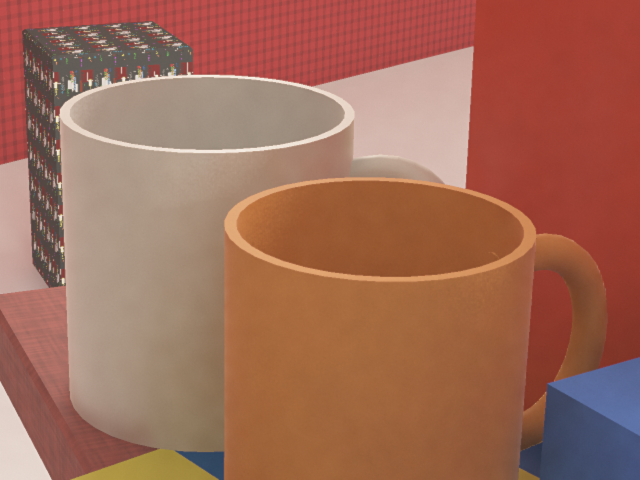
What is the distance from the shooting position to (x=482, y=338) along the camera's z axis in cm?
36.3

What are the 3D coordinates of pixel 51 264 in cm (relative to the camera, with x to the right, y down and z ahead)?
(-41.5, 3.8, 237.3)

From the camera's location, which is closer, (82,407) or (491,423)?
(491,423)

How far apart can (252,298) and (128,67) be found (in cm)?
192.5

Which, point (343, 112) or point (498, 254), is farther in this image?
point (343, 112)

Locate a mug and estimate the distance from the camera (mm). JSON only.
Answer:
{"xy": [389, 340], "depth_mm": 355}

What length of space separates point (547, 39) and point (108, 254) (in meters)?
0.143

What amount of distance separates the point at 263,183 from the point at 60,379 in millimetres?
118

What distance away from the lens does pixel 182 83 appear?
1.683ft

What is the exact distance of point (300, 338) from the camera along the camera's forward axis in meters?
0.360

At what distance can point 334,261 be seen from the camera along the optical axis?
0.427 metres

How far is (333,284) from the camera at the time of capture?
0.352 metres

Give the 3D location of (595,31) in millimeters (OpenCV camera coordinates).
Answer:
(78, -59, 433)

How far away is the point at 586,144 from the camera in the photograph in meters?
0.444

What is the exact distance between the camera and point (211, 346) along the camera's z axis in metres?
0.452

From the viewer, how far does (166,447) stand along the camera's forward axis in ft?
1.524

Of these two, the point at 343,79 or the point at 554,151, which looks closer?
the point at 554,151

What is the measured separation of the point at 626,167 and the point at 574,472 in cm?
9.2
